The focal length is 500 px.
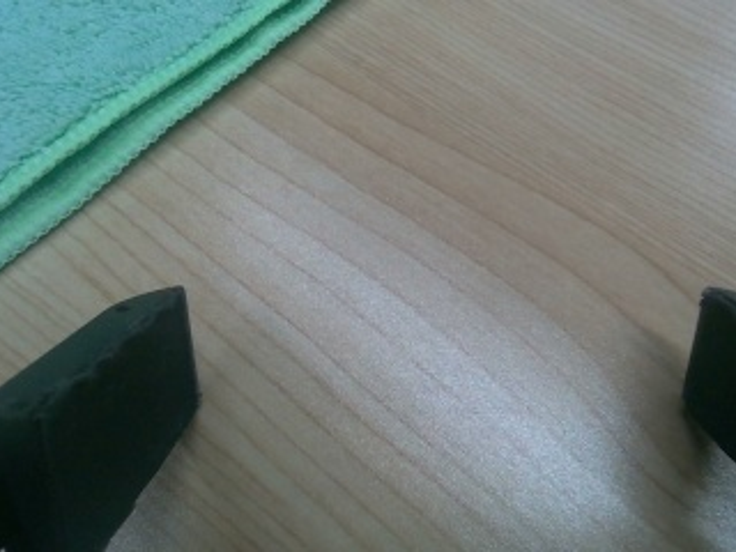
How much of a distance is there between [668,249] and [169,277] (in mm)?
109

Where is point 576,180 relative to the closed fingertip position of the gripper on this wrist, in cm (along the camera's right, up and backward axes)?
(3.4, 2.9, -0.4)

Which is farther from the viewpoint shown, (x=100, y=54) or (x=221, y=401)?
(x=100, y=54)

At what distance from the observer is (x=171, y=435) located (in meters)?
0.08

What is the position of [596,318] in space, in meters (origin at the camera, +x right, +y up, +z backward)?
(0.047, -0.009, -0.100)

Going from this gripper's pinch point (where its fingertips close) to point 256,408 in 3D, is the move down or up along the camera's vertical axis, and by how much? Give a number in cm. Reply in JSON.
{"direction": "down", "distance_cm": 1.9}

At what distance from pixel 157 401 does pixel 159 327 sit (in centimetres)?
1.1

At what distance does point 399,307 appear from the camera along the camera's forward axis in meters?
0.10

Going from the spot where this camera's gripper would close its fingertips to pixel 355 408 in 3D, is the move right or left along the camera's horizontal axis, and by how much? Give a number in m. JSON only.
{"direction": "left", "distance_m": 0.017}

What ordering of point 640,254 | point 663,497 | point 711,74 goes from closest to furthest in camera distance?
1. point 663,497
2. point 640,254
3. point 711,74

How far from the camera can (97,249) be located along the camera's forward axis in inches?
4.46

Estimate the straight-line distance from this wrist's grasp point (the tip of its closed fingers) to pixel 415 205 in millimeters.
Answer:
23

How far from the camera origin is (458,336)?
10.0cm

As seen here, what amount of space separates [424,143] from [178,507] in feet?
0.31

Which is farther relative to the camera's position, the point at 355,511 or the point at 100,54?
the point at 100,54

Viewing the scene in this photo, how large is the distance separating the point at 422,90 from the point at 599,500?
0.10 metres

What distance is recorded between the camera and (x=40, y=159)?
0.375 ft

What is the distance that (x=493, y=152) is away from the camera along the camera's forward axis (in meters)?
0.12

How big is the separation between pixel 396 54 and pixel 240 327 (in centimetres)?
8.6

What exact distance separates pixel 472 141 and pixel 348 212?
0.04m

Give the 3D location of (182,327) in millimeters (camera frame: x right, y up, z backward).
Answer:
(-29, -8, -80)

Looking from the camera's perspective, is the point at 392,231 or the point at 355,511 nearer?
the point at 355,511

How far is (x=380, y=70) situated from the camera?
134 mm

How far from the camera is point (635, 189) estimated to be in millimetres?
114

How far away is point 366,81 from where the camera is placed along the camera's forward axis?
0.13 metres

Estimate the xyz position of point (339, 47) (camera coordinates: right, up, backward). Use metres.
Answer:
(-0.008, 0.064, -0.139)

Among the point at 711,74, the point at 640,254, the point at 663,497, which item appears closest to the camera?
the point at 663,497
